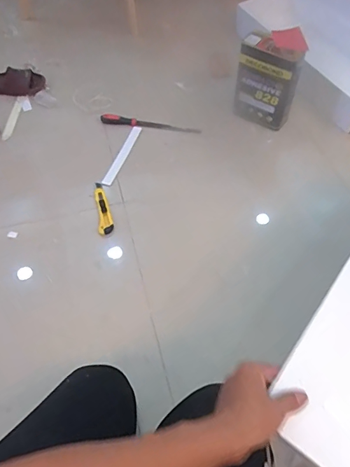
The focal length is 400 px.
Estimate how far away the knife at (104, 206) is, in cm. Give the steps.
Edge pixels: (99, 183), (105, 235)
Real size parallel to the image plane ≈ 13.0 cm
Apparent size = √((105 - 99)² + (235 - 183)²) = 52 px
Distance from the camera = focal length · real size / apparent size = 400 · 13.0 / 52 = 100.0 cm
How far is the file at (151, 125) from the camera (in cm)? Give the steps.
Edge pixels: (100, 119), (200, 130)
Real size parallel to the image plane ≈ 29.4 cm
Apparent size = √((200 - 100)² + (130 - 119)²) = 101 px
Distance from the camera = focal length · real size / apparent size = 400 · 29.4 / 101 = 116.4 cm
